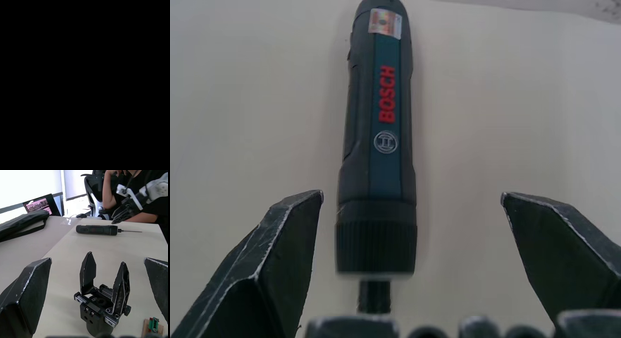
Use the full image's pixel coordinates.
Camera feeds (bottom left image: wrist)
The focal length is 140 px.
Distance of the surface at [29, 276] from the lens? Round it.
7 cm
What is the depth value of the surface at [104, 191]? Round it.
108 cm
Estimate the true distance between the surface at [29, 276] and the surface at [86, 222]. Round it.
67 cm
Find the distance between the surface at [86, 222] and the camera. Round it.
72 cm
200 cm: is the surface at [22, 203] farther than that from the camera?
No
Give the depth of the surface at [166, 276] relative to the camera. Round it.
7 cm
